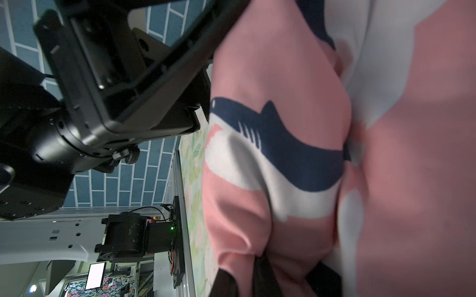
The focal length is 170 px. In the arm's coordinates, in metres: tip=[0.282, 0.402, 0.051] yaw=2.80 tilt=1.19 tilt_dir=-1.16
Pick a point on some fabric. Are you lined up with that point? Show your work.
Fabric: at (306, 113)
Spot straight below the gripper: (279, 241)
Offset right in the image ≈ 0.054 m
Offset up in the image ≈ 0.053 m
Image right, in the arm's axes = (cos(yaw), sin(yaw)) = (cos(2.80), sin(2.80)) = (-0.942, 0.335)
Image up, in the arm's axes = (-sin(yaw), cos(yaw)) = (-0.335, -0.942)
Move = offset right × image right + offset up × image up = 0.054 × (-0.942, 0.335) + 0.053 × (-0.335, -0.942) = (-0.069, -0.032) m
Goal = tip + move = (0.282, 0.402) + (-0.069, -0.032) = (0.213, 0.370) m
Distance to move = √((-0.069)² + (-0.032)²) = 0.076 m
Lined up (within 0.02 m)? 0.076 ≥ 0.02, so no
